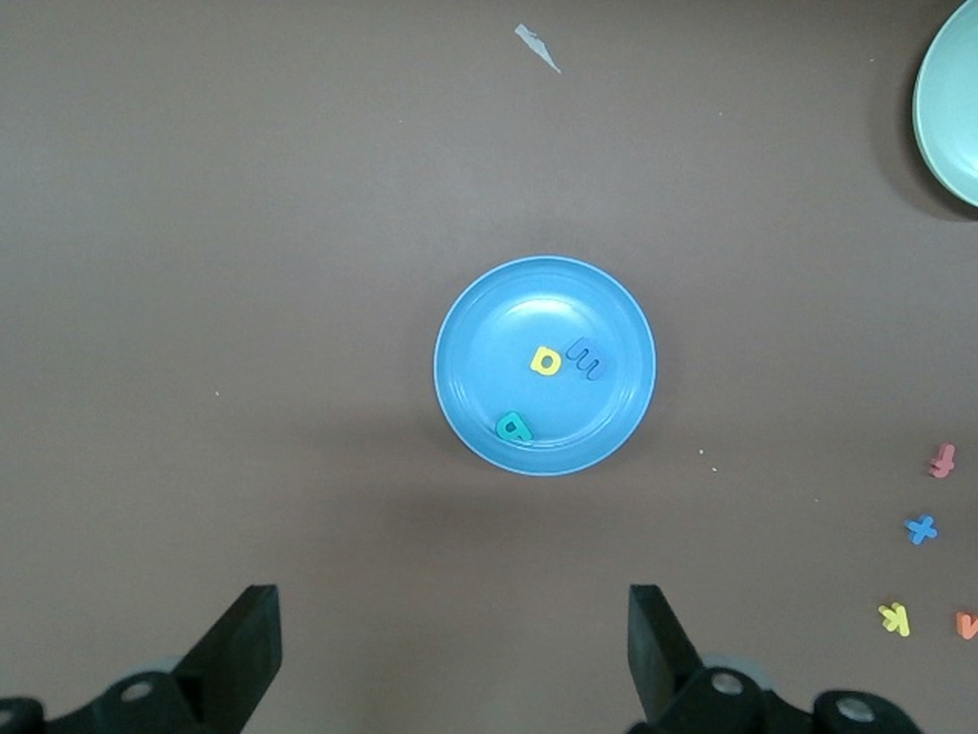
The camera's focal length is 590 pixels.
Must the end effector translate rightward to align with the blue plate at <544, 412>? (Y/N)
Y.
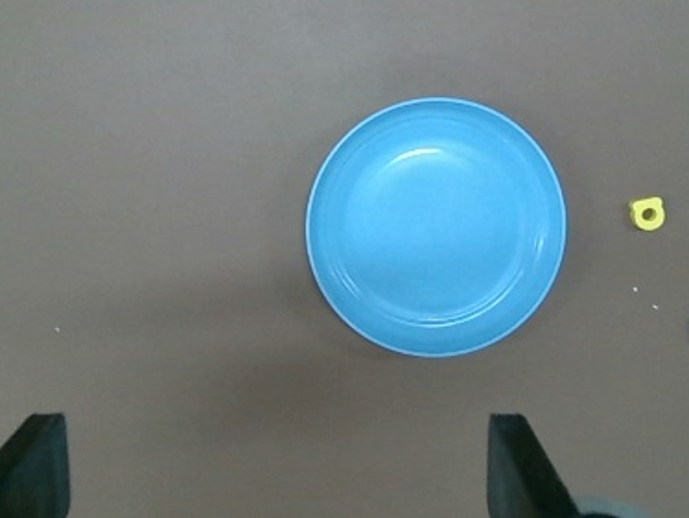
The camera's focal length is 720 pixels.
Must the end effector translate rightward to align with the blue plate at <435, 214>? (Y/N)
Y.
